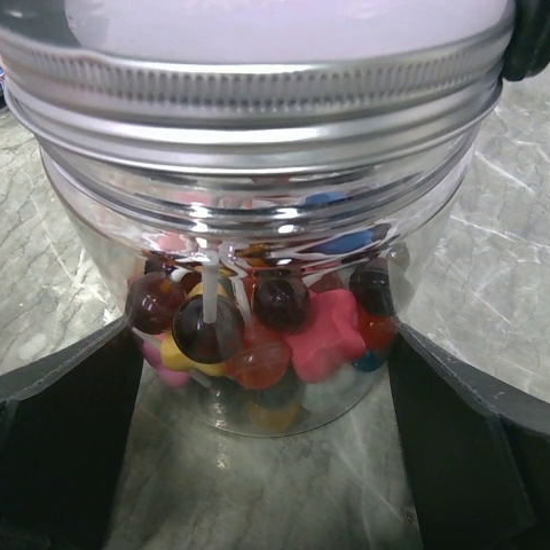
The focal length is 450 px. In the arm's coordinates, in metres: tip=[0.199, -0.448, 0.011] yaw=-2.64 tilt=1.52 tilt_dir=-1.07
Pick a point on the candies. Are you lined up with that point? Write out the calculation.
Candies: pixel (317, 332)
Going straight down, the gripper lands at: (269, 340)
Error right in the picture ≈ 0.011 m
Error up in the picture ≈ -0.029 m
Picture right, in the arm's axes = (cos(yaw), sin(yaw)) = (cos(-2.64), sin(-2.64)) = (-0.877, -0.481)
Picture up, in the arm's axes = (-sin(yaw), cos(yaw)) = (0.481, -0.877)
Move = error right × picture right + error up × picture up = 0.011 × (-0.877, -0.481) + (-0.029) × (0.481, -0.877) = (-0.024, 0.020) m
New position = tip + move = (0.199, -0.448) + (-0.024, 0.020) = (0.175, -0.428) m
Distance to move = √((-0.024)² + 0.020²) = 0.031 m
Lined up (within 0.02 m)? 0.031 ≥ 0.02, so no
